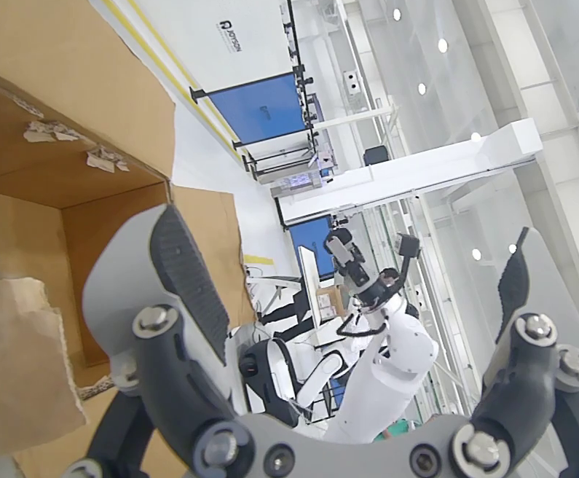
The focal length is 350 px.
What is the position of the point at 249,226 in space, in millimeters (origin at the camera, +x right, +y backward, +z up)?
(-493, -4552, 157)

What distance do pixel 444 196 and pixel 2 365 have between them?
7616 mm

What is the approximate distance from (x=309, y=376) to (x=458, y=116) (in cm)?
517.7

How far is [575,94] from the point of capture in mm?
4053

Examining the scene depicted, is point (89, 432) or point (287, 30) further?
point (287, 30)

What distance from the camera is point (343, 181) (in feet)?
19.349

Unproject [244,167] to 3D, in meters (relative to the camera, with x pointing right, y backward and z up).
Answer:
(-0.617, -4.954, 0.991)

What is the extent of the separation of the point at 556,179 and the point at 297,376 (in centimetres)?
412.9

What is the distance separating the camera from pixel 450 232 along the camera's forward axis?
22.648ft

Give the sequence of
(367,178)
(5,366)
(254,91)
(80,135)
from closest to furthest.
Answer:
(5,366), (80,135), (254,91), (367,178)

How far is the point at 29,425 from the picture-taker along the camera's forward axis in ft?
0.511

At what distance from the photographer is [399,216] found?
728.7cm

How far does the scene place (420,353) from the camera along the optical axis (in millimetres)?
564

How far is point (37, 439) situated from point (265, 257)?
4739 millimetres

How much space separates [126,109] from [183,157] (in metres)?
2.762

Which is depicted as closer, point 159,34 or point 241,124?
point 159,34

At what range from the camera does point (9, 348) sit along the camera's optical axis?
15.4 cm

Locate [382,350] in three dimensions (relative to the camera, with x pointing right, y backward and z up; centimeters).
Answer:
(15.6, -57.9, -18.9)

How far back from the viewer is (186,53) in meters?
2.920

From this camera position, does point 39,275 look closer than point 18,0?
No

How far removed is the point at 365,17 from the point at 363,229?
15.392ft

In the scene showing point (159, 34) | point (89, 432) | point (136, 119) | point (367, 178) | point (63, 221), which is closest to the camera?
point (89, 432)

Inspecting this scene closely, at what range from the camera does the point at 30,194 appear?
0.477m
